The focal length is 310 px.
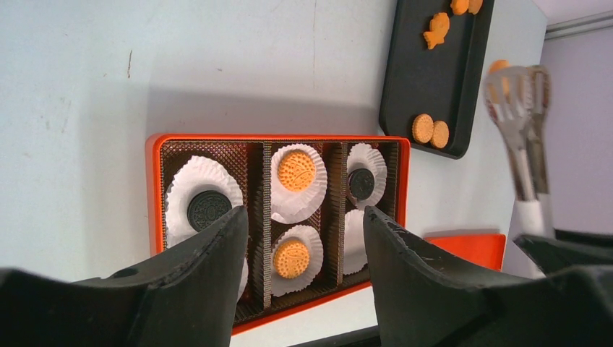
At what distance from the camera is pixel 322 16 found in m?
0.39

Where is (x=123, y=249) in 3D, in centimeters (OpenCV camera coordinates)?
(-17.6, 7.1, 29.6)

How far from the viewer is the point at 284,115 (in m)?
0.38

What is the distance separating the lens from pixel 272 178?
0.36 m

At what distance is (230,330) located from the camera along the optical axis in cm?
11.1

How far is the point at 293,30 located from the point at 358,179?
209 mm

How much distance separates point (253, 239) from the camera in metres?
0.35

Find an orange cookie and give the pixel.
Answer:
(497, 66)

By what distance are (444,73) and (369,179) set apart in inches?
10.22

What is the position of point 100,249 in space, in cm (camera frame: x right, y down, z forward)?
(-19.2, 6.9, 28.5)

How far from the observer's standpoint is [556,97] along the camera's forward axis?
767 millimetres

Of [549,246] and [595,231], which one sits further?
[595,231]

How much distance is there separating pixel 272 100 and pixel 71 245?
244 millimetres

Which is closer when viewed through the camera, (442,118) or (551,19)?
(442,118)

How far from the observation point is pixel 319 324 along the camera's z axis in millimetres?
451

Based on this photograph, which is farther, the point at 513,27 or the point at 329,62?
the point at 513,27

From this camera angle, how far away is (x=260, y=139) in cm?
31.0

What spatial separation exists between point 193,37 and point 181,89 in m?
0.05
